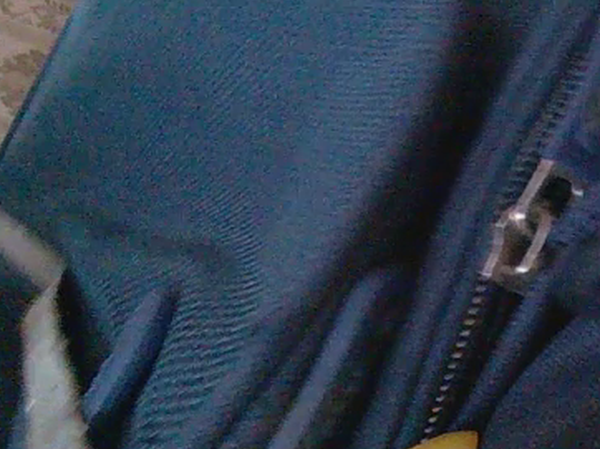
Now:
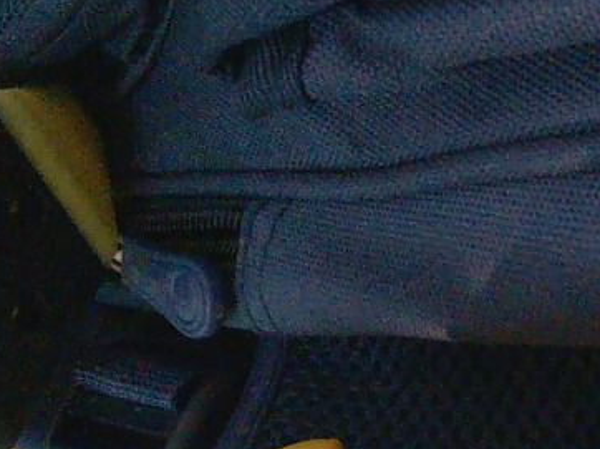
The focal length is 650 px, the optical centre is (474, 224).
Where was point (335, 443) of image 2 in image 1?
on the gripper
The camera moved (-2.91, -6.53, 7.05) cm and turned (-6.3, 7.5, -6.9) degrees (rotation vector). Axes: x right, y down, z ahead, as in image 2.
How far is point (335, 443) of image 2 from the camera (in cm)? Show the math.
In image 1: it moves with the camera, so can't triangulate
Depth by eye ≈ 8.8 cm
